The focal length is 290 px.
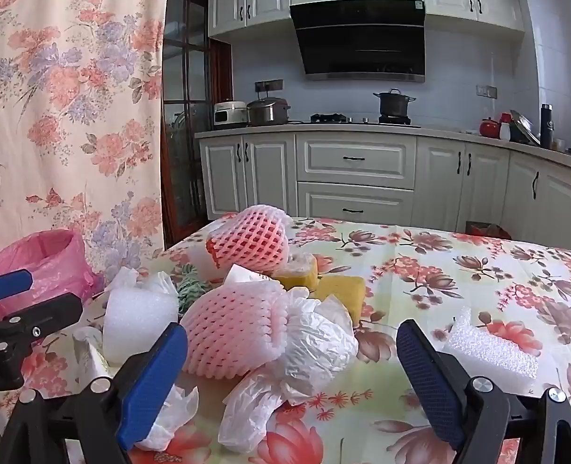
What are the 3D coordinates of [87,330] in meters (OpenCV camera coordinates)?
(-0.186, 0.088, 0.213)

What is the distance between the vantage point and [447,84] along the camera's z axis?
5.524 feet

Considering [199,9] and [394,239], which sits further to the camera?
[199,9]

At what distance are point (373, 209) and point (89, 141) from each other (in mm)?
1540

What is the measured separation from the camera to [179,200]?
87.71 inches

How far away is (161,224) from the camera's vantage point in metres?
0.834

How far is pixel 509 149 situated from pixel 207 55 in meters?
2.420

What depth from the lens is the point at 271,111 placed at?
189.2 cm

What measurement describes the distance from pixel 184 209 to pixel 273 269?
2153 millimetres

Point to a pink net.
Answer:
(230,334)

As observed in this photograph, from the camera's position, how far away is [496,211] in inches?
54.95

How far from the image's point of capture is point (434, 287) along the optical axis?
1.084ft

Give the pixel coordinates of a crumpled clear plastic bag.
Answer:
(292, 376)

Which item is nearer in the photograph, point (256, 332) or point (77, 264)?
point (256, 332)

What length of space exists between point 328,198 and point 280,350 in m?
1.681

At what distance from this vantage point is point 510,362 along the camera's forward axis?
0.143 metres

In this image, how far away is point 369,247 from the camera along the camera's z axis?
45.2 centimetres

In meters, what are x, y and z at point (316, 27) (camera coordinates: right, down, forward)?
(0.201, -1.441, 1.658)
